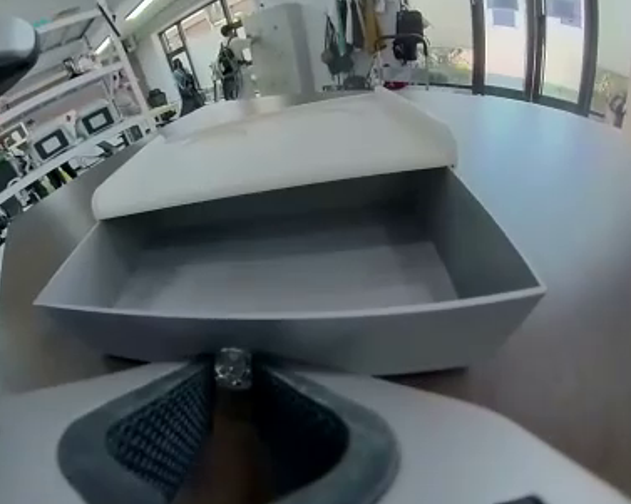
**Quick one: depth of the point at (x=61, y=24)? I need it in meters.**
0.659 m

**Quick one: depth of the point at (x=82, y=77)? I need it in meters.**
0.948 m

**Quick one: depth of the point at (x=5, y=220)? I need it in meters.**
1.901 m

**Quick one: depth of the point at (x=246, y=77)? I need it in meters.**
3.567 m

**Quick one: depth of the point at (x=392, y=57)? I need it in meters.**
3.144 m

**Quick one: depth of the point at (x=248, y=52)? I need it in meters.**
3.706 m

